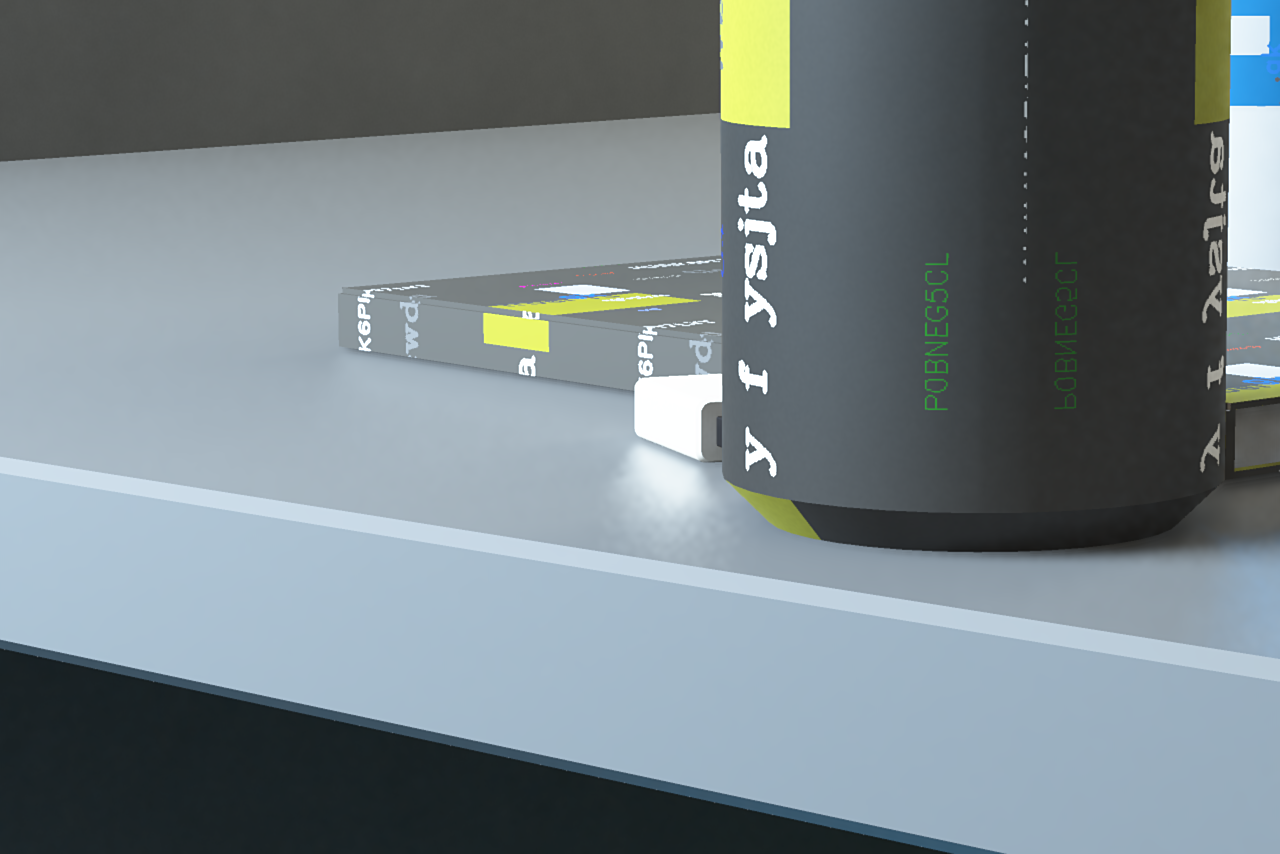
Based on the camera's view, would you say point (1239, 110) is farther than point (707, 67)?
No

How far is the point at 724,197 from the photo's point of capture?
0.493 metres

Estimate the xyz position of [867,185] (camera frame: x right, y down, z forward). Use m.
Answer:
(0.028, -0.030, 0.468)

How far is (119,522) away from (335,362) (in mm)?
138

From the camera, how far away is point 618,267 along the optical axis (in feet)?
2.398

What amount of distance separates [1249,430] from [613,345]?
0.135 metres

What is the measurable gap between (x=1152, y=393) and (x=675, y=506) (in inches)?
2.89

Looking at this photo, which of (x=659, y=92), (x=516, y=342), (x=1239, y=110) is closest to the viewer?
(x=516, y=342)

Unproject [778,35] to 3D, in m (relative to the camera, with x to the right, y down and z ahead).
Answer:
(0.017, -0.049, 0.474)

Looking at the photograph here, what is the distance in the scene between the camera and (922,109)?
46.4 centimetres

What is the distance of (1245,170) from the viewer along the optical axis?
0.760 metres

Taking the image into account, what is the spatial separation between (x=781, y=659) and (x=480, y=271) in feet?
1.293

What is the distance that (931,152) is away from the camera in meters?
0.464

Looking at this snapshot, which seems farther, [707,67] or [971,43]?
[707,67]

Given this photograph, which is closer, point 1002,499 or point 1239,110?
point 1002,499

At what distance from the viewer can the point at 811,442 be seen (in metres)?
0.477

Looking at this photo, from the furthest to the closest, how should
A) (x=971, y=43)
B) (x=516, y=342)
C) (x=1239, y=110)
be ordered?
(x=1239, y=110) > (x=516, y=342) > (x=971, y=43)

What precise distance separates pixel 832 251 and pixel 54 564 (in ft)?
0.476

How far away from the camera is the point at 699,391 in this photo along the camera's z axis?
0.561 m

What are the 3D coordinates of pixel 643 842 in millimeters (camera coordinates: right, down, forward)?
(1, 162, 1464)

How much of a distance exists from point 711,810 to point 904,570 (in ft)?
3.399

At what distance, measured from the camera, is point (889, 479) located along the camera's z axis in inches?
18.56

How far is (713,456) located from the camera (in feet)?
1.815
